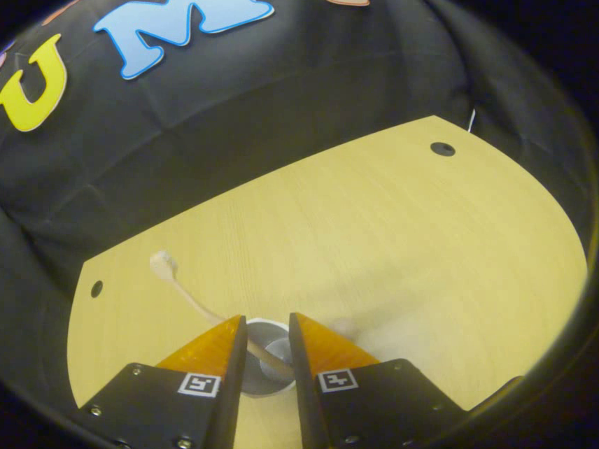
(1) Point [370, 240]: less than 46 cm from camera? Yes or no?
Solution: yes
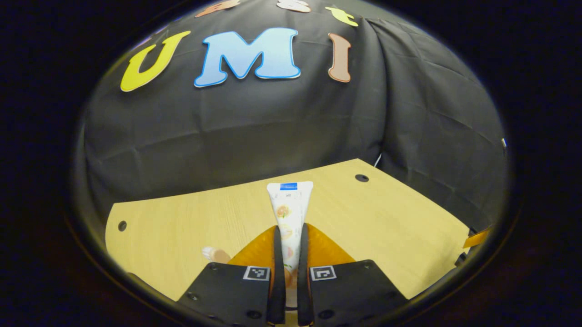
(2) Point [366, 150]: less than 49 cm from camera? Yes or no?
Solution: no
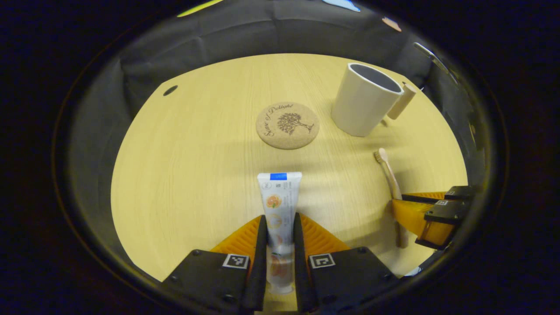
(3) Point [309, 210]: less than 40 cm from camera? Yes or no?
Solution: yes
